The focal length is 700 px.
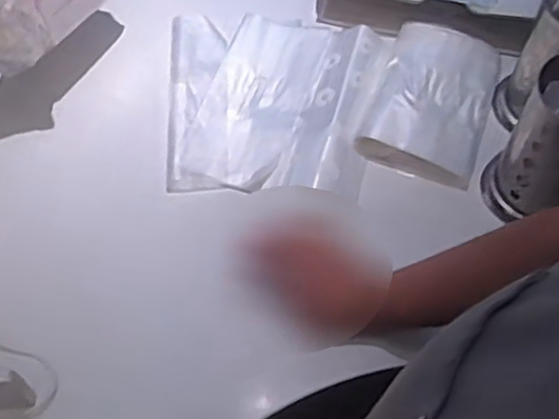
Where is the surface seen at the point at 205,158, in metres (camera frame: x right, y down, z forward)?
(-0.082, -0.057, 0.779)

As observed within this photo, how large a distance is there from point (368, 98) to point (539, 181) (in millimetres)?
214

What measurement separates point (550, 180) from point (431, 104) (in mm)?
170

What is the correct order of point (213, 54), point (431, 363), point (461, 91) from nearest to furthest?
point (431, 363) → point (461, 91) → point (213, 54)

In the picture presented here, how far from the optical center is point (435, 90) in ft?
2.53

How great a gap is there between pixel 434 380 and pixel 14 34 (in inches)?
23.12

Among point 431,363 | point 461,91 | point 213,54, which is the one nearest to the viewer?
point 431,363

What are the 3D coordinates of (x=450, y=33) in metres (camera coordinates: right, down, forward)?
(0.195, -0.202, 0.804)

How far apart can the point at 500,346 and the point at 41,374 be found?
1.619 ft

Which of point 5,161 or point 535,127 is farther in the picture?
point 5,161

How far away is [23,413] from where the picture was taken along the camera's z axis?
0.66 metres

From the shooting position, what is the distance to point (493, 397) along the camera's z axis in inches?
11.89

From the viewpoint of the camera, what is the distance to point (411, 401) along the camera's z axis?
0.35 meters

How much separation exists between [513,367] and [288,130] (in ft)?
1.70

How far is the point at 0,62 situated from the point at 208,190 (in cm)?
26.5

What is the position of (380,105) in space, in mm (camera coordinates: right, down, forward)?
(111, -114, 768)

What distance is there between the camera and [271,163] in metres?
0.78

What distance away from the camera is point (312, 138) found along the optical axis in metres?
0.77

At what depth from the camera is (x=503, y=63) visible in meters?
0.80

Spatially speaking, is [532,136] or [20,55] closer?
[532,136]

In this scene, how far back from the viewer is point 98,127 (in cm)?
84.7

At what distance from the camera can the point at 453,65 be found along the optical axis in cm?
77.5
